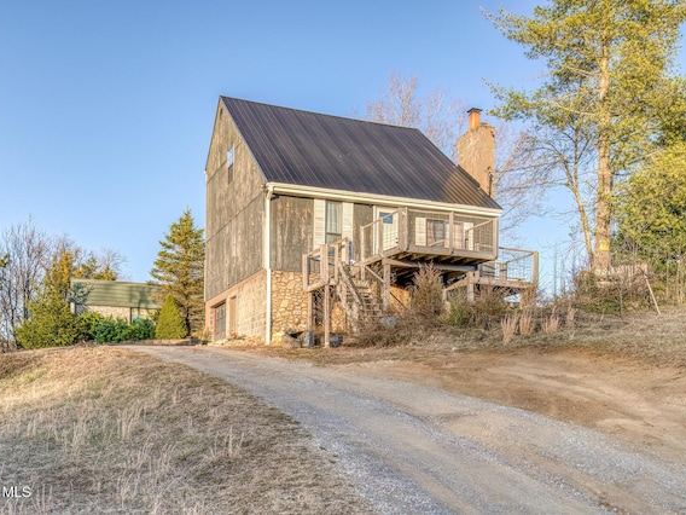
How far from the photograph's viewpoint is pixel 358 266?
20.6 metres

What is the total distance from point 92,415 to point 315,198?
12.8 m

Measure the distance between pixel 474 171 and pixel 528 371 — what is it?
15.4 metres

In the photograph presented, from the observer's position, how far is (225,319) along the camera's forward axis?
25423mm

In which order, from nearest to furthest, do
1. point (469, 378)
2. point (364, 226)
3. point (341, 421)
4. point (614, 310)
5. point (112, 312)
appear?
point (341, 421) → point (469, 378) → point (614, 310) → point (364, 226) → point (112, 312)

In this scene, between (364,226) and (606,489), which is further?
(364,226)

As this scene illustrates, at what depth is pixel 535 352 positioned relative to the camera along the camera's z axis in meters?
13.4

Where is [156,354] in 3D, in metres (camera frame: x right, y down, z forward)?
(-4.30, 2.24, 16.96)

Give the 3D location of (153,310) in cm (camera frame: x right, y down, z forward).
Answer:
(-924, 257, 3598)

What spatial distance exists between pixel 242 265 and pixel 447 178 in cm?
749

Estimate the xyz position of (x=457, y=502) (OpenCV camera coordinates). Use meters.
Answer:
(0.92, 1.97, 5.88)

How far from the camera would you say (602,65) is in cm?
2347

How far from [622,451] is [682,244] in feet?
47.7

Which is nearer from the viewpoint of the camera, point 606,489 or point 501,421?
point 606,489

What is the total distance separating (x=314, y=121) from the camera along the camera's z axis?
86.6ft

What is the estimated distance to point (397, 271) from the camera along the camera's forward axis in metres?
21.5

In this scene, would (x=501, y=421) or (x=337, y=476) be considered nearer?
(x=337, y=476)

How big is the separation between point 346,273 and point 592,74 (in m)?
11.1

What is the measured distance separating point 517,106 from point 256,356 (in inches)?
501

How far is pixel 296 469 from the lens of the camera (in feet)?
21.5

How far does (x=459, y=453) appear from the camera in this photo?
7241 mm

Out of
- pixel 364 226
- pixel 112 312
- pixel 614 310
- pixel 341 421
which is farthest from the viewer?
pixel 112 312

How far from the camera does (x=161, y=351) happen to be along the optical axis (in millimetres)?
18602
